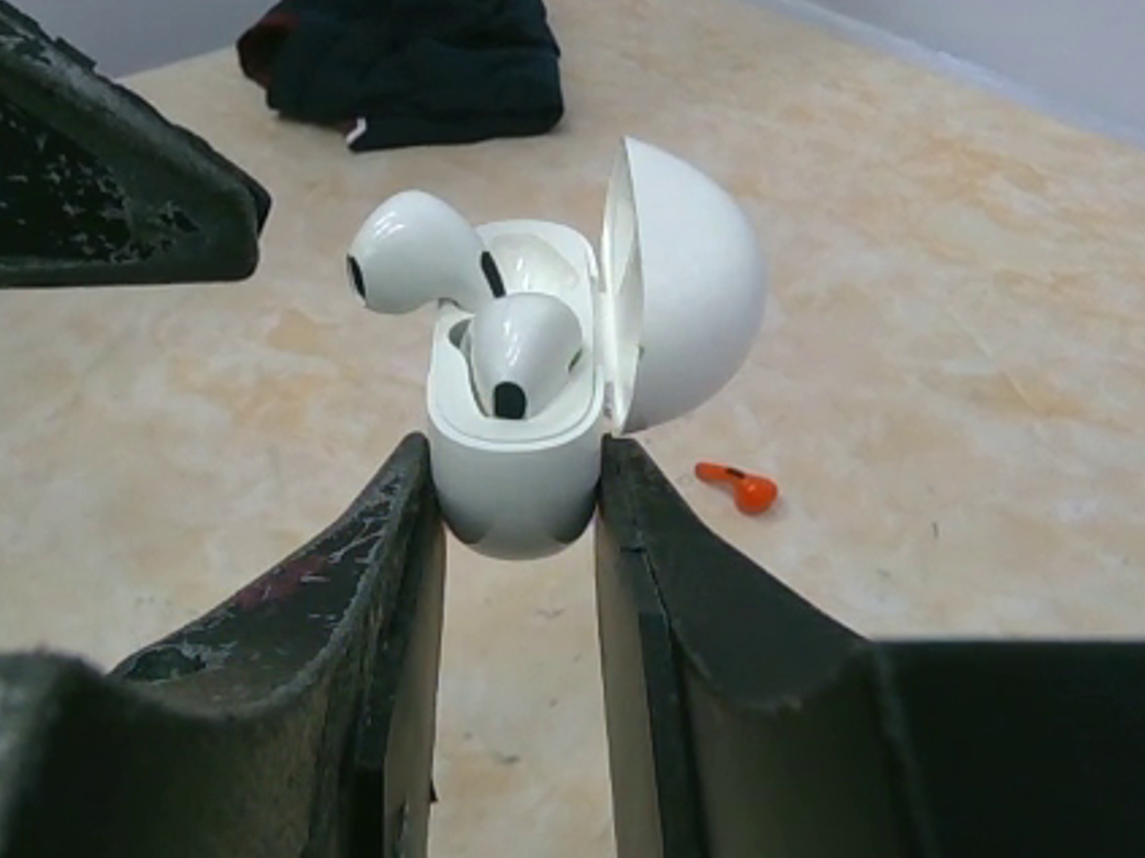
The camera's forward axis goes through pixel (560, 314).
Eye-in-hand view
### Can you work out the 3D position of the white earbud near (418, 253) relative to the camera? Please use x right, y down, z forward and give the numbers in inches.
-0.7, -0.3, 5.0

